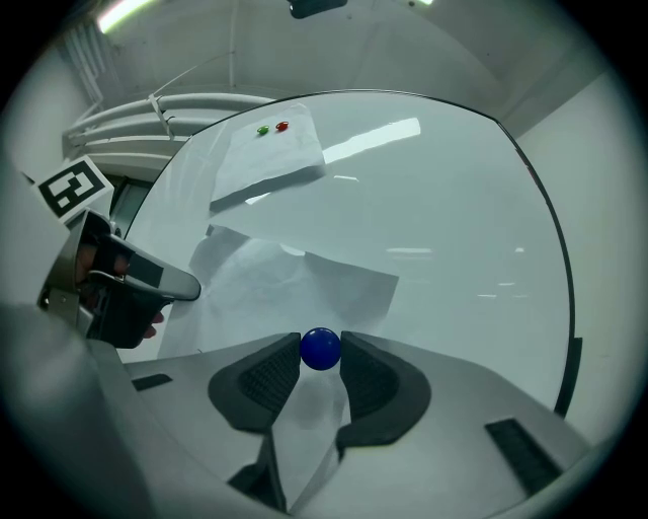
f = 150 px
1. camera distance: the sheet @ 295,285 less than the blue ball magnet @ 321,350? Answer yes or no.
No.
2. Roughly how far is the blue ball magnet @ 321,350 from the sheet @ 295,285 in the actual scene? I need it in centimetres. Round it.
They're about 7 centimetres apart.
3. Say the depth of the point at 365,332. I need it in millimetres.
Close to 121 millimetres.
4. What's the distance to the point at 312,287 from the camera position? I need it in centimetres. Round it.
It's 14 centimetres away.
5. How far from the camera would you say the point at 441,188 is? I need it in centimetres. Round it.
16 centimetres or so.
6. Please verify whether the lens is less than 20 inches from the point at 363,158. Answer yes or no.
Yes.
